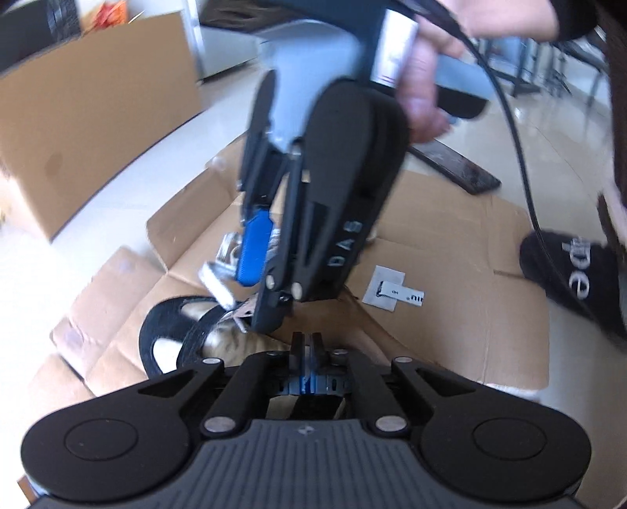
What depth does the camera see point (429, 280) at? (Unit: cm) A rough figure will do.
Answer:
27
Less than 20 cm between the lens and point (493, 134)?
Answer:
nope
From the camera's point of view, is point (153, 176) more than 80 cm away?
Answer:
nope
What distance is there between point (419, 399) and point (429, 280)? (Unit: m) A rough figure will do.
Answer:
0.22
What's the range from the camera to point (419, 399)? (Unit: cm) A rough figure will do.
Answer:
7
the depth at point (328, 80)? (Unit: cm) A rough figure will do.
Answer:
9
